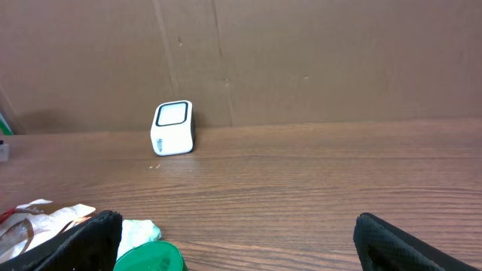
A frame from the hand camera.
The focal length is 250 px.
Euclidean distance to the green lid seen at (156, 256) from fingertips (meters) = 0.152
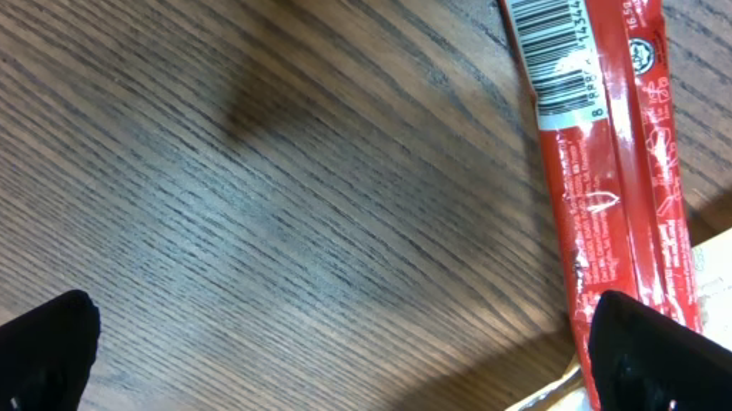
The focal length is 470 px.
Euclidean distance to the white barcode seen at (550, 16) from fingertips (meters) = 0.082
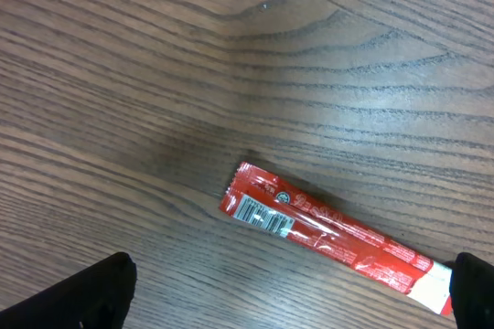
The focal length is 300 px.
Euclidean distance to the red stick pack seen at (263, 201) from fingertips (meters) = 0.075
